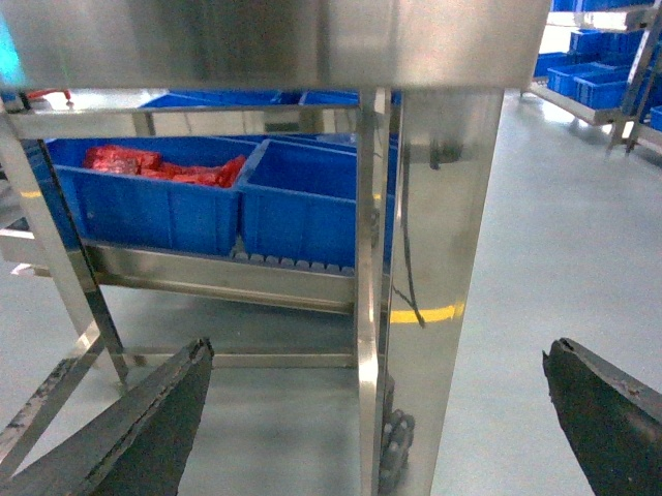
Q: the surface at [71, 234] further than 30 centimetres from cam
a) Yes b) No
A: a)
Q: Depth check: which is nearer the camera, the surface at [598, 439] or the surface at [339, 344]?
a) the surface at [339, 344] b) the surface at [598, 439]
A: b)
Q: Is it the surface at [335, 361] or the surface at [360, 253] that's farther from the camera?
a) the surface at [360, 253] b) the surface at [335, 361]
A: b)
